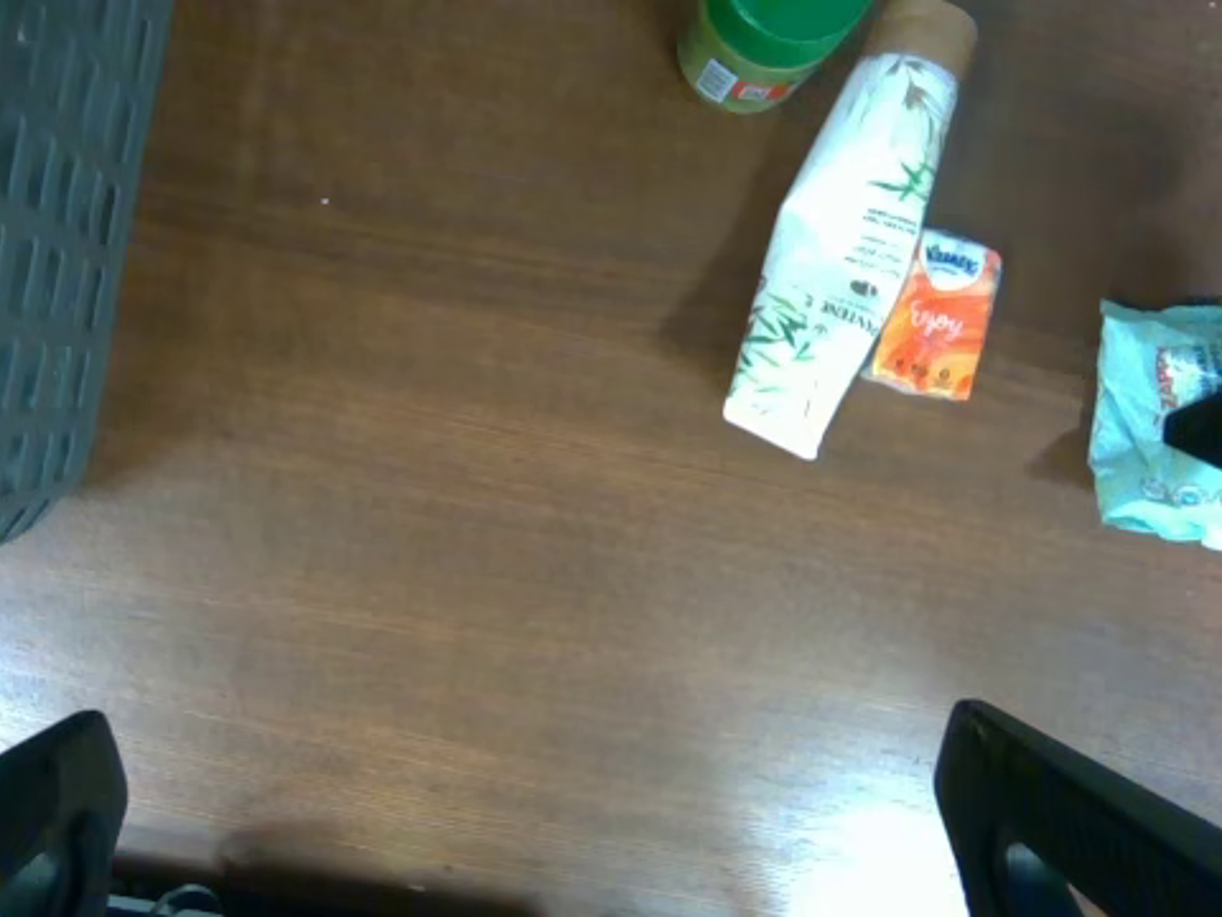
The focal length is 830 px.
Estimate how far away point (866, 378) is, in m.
0.404
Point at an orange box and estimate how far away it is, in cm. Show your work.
Location: (927, 352)
Opposite edges: (914, 394), (966, 239)
Size in the image = √((966 - 914)² + (394 - 239)²) = 163 px
Physical size ≈ 7.9 cm
Distance = focal length · physical size / size in the image = 830 · 7.9 / 163 = 40.2 cm
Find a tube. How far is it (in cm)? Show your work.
Location: (859, 194)
Opposite edges: (787, 195), (914, 246)
Size in the image = √((914 - 787)² + (246 - 195)²) = 137 px
Physical size ≈ 6.4 cm
Distance = focal length · physical size / size in the image = 830 · 6.4 / 137 = 38.8 cm
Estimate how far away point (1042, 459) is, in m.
0.431
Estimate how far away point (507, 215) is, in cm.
41.4
